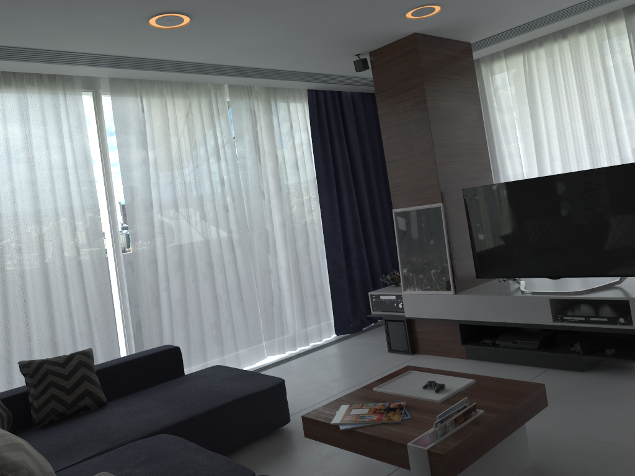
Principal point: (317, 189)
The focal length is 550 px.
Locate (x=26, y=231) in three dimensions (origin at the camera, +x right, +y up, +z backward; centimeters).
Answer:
(-206, -30, -388)

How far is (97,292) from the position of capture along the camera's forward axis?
13.5 ft

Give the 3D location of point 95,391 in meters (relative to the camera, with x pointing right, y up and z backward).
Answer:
(-1.30, -1.18, -3.20)

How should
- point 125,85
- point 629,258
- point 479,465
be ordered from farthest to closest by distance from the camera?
point 125,85 → point 629,258 → point 479,465

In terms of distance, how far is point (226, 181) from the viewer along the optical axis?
494 cm

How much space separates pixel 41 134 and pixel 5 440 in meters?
2.59

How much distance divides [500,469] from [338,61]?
342 centimetres

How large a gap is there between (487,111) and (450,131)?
1.34 metres

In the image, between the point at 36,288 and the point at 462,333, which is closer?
the point at 36,288

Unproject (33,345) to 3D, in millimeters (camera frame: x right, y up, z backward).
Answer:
(-1956, -1076, -3767)

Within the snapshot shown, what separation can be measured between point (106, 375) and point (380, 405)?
1873mm

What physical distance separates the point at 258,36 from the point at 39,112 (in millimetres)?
1701

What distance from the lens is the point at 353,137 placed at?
19.8ft

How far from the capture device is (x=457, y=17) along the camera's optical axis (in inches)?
160

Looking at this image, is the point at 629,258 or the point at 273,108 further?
the point at 273,108

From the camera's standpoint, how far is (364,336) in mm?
5374

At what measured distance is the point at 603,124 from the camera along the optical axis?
15.5ft

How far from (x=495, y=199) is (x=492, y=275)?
1.90ft

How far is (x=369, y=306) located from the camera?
19.4ft

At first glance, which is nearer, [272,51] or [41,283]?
[41,283]

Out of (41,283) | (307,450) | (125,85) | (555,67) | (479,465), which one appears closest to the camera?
(479,465)

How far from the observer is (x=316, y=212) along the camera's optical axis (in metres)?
5.62

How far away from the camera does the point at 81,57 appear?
12.2 ft
